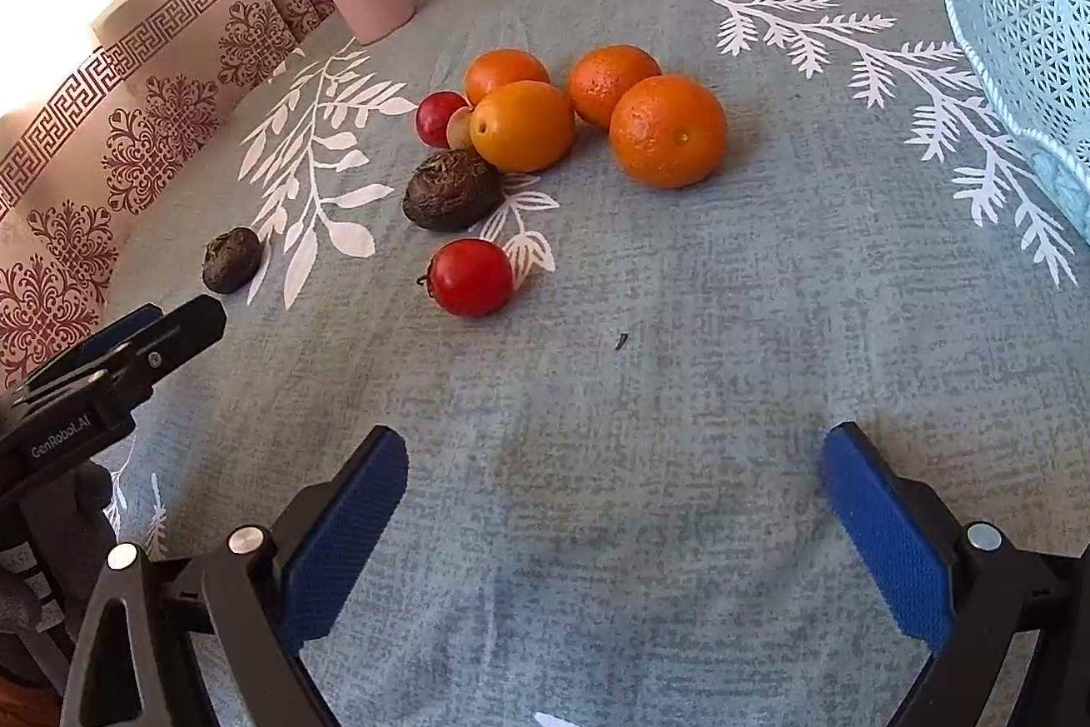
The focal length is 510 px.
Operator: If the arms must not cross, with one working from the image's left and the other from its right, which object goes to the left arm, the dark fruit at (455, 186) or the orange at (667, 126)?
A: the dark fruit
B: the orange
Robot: A
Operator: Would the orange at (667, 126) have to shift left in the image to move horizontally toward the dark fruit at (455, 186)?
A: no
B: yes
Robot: B
